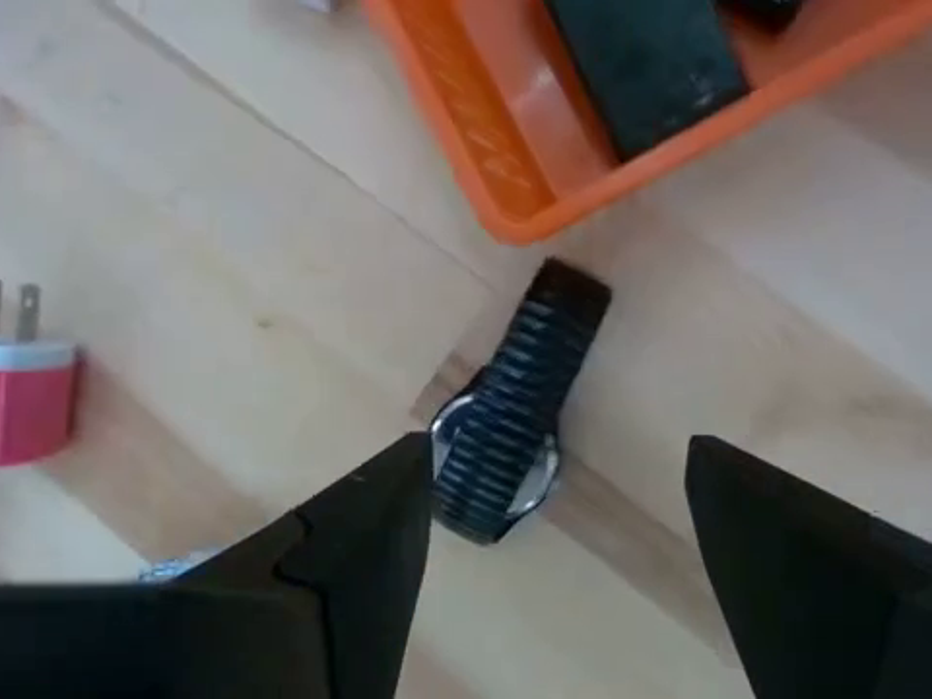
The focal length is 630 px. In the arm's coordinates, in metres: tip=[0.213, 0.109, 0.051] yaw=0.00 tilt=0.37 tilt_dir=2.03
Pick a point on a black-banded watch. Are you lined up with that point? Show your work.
Black-banded watch: pixel (511, 420)
Where the gripper would land: (581, 411)
Offset right in the picture ~ -0.015 m
Offset up in the picture ~ 0.001 m
Picture right, in the arm's axes = (cos(yaw), sin(yaw)) = (cos(0.00), sin(0.00)) = (1.000, 0.000)
Picture up, in the arm's axes = (-sin(yaw), cos(yaw)) = (0.000, 1.000)
Move = offset right * picture right + offset up * picture up = -0.015 * (1.000, 0.000) + 0.001 * (0.000, 1.000) = (-0.015, 0.001) m
New position = tip + move = (0.213, 0.109) + (-0.015, 0.001) = (0.198, 0.110) m
Length of the move = sqrt((-0.015)**2 + 0.001**2) = 0.015 m
Lined up (within 0.02 m)? 0.015 < 0.02, so yes
